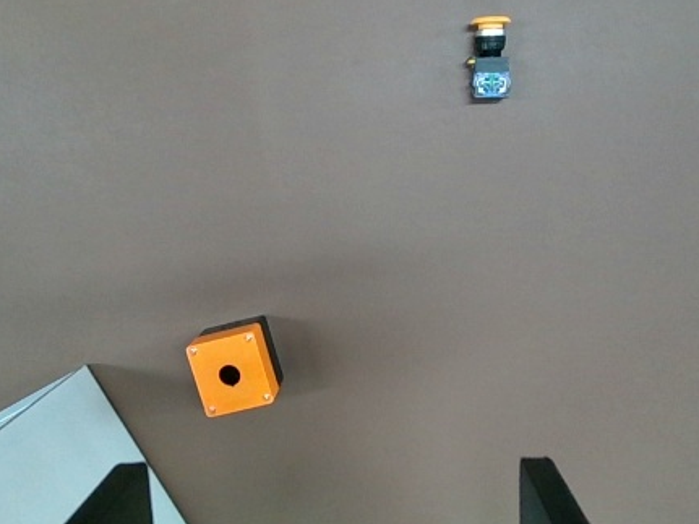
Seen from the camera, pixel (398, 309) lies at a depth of 26.6 in.
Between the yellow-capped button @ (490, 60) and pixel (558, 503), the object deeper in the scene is the yellow-capped button @ (490, 60).
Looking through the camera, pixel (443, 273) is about 26.1 in away.
